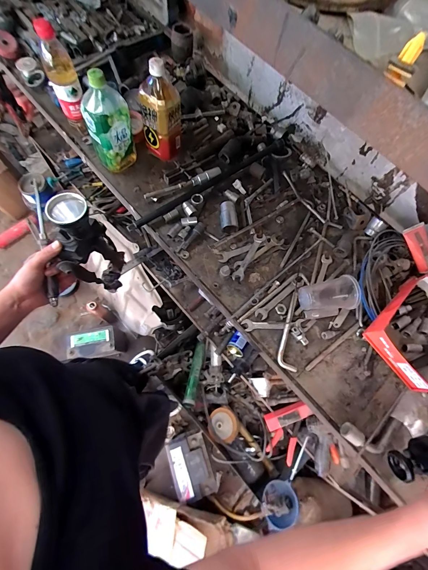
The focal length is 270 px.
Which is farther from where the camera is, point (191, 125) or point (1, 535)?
point (191, 125)

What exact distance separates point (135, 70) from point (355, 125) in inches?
36.52

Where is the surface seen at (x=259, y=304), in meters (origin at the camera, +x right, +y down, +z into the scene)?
(0.103, 0.045, 0.608)

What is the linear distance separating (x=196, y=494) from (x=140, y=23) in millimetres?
1707

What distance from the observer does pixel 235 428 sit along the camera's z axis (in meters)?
1.19

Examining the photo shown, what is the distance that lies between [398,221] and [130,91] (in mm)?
820

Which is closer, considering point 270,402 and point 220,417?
point 270,402

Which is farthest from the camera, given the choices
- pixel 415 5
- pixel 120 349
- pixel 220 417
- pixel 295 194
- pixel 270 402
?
pixel 120 349

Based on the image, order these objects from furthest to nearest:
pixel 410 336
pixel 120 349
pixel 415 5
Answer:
pixel 120 349 → pixel 410 336 → pixel 415 5

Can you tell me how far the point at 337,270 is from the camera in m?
0.66

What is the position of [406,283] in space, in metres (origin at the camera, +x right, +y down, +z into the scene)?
(0.463, -0.005, 0.642)

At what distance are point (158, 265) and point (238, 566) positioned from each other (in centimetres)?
88.9

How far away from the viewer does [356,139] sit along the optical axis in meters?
0.68

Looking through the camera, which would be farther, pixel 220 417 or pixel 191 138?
pixel 220 417

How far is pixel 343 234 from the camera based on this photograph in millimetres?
687

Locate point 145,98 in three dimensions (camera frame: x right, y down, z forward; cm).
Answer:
(-15.2, -41.2, 58.8)

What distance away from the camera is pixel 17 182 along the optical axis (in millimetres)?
1477

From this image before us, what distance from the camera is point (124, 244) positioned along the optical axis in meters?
1.09

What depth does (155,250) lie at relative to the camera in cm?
108.1

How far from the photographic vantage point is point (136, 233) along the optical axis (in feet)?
3.75

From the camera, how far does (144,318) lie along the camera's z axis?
4.202ft

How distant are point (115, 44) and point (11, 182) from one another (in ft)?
3.57

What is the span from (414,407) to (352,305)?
0.24m
